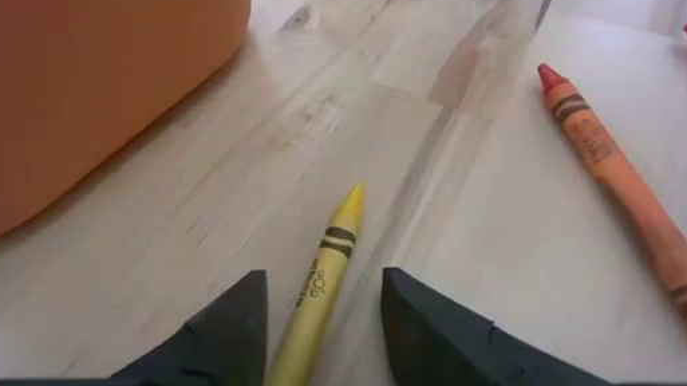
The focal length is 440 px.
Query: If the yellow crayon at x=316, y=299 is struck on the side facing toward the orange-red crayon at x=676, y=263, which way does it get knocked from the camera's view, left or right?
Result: left
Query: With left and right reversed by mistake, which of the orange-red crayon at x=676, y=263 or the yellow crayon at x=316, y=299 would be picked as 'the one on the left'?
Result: the orange-red crayon
